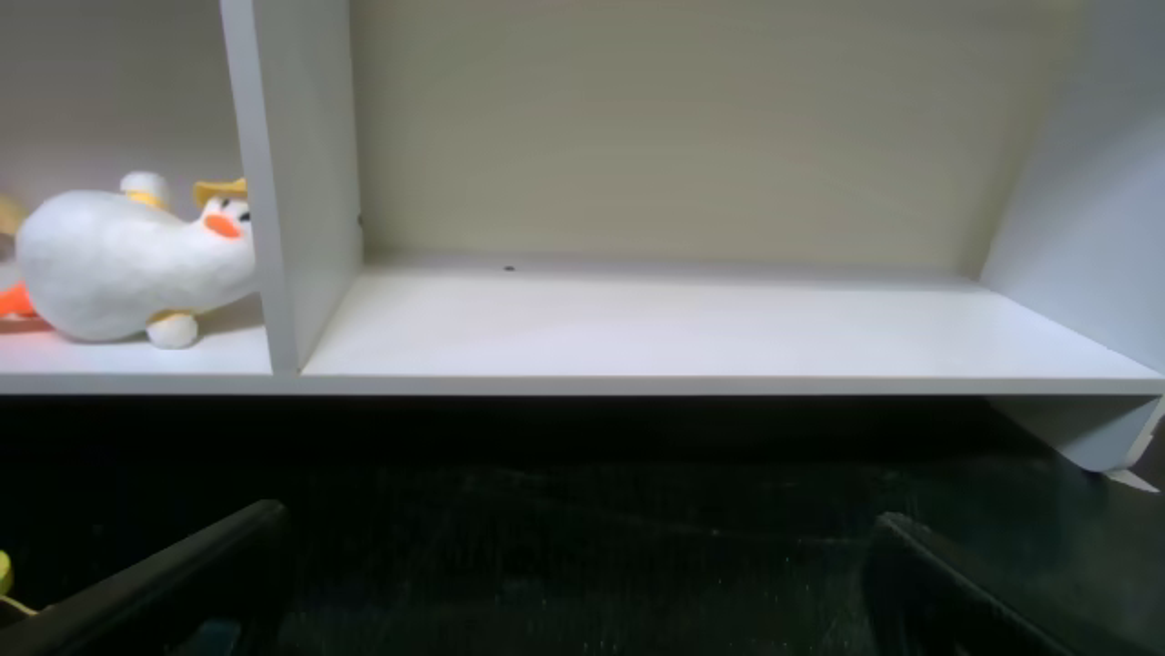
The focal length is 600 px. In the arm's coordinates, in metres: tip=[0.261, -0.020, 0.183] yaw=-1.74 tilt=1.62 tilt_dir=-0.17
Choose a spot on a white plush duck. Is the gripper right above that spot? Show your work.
White plush duck: at (128, 270)
Going straight down, the gripper lands: below the picture
Gap right in the picture ~ -0.224 m
Gap up in the picture ~ 0.196 m
Picture right, in the arm's axes = (cos(yaw), sin(yaw)) = (cos(-1.74), sin(-1.74)) = (-0.168, -0.986)
Picture up, in the arm's axes = (-sin(yaw), cos(yaw)) = (0.986, -0.168)
Move = gap right * picture right + gap up * picture up = -0.224 * (-0.168, -0.986) + 0.196 * (0.986, -0.168) = (0.231, 0.188) m
New position = tip + move = (0.261, -0.020) + (0.231, 0.188) = (0.492, 0.168) m
Length of the move = sqrt(0.231**2 + 0.188**2) = 0.298 m
Lined up (within 0.02 m)? 0.298 >= 0.02, so no
